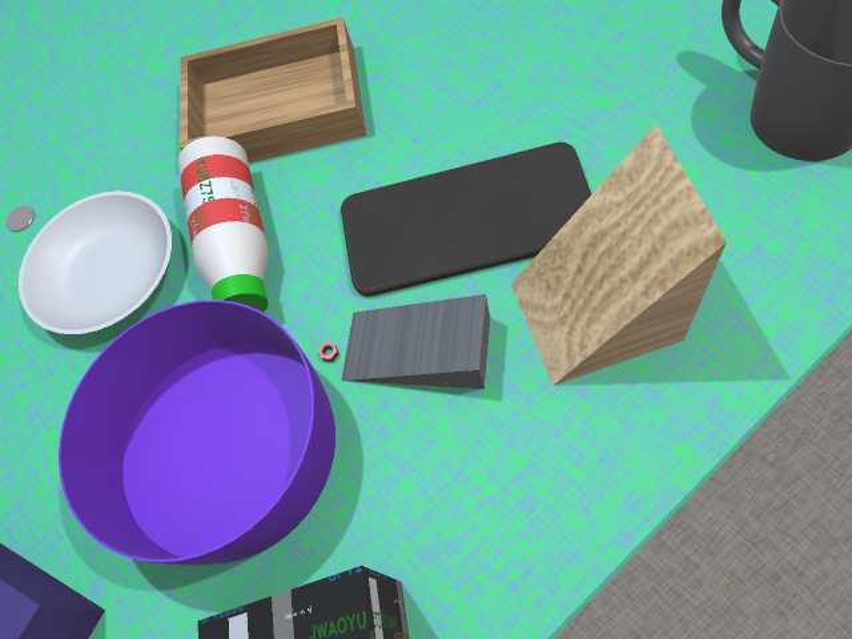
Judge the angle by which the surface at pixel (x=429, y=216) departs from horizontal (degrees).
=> 0
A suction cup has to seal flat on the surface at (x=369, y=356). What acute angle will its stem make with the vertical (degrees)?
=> 20
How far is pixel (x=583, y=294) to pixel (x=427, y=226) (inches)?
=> 4.4
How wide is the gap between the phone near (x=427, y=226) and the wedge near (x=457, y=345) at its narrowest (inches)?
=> 0.4
